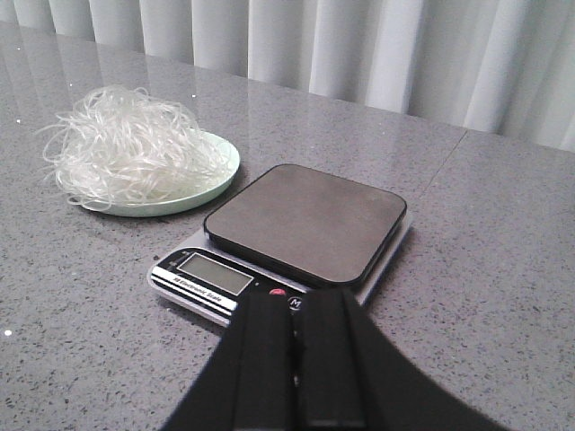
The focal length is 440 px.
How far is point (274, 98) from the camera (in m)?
0.741
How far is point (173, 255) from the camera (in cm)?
34.3
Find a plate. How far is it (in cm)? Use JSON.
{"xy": [168, 206], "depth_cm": 40.9}
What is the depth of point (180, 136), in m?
0.447
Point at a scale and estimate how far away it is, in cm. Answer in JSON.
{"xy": [304, 229], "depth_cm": 35.7}
